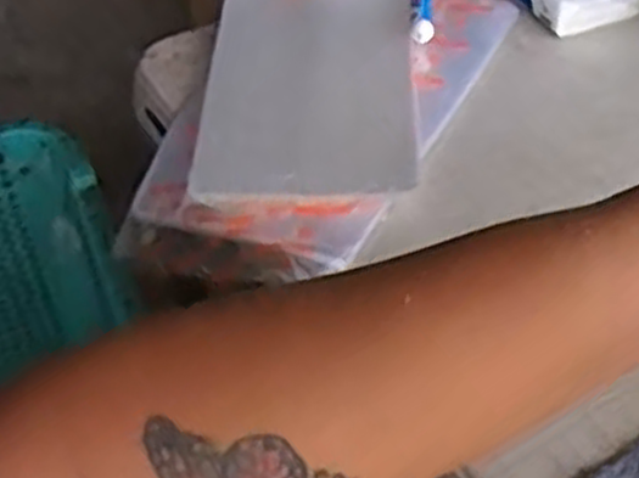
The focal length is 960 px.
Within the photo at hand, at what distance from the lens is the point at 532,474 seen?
0.43 m

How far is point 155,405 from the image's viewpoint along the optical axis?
276 mm

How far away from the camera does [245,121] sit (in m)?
0.60

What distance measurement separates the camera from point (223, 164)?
566 millimetres

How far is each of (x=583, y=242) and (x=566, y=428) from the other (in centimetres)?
22.4

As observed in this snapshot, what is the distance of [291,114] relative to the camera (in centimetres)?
61.8

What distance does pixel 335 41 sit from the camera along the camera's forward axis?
662 millimetres

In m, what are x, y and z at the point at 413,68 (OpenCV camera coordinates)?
(0.062, -0.114, 0.633)

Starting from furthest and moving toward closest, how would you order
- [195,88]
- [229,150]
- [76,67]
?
1. [76,67]
2. [195,88]
3. [229,150]

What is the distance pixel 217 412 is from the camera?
0.27m

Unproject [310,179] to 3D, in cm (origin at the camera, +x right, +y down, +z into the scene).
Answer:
(-0.5, -3.6, 57.6)

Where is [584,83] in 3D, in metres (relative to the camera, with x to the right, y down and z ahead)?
(0.188, -0.111, 0.658)

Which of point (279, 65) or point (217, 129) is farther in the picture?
point (279, 65)

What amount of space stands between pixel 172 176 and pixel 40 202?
36.8 cm

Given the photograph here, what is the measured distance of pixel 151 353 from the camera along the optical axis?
0.945ft

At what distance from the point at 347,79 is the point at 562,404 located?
394 millimetres

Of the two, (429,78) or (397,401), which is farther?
(429,78)

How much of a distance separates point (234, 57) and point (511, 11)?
0.21m

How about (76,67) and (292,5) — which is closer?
(292,5)

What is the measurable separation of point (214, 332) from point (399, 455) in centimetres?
6.4

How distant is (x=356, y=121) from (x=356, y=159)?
0.03 meters

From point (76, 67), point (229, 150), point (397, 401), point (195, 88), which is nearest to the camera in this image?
point (397, 401)

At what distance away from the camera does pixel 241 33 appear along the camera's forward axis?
0.67 meters
